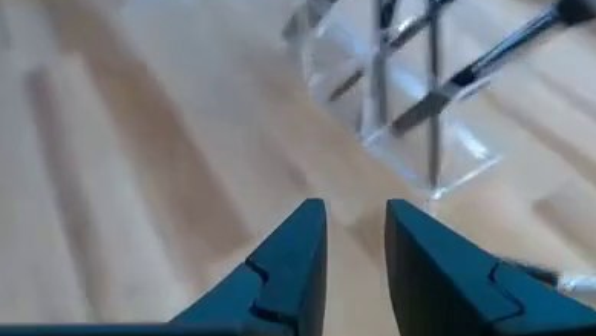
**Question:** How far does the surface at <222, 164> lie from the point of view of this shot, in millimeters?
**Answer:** ~306 millimeters

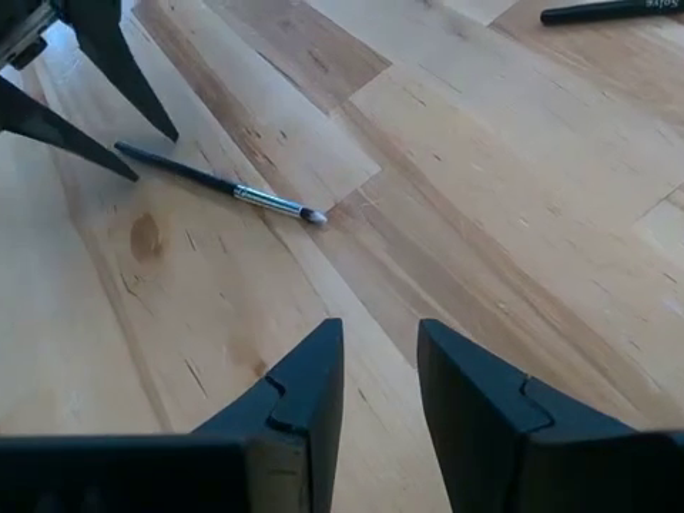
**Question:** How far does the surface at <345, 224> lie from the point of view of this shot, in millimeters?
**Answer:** ~197 millimeters

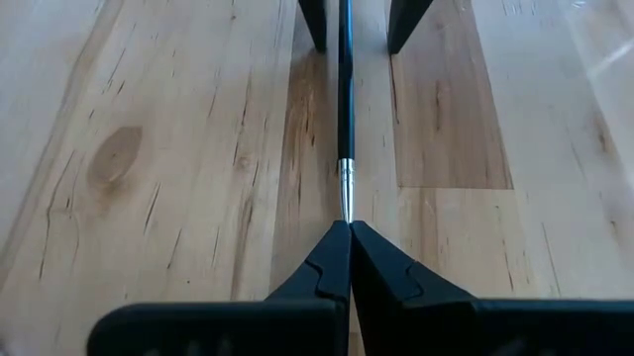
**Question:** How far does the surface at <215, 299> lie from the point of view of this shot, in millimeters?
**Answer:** ~90 millimeters

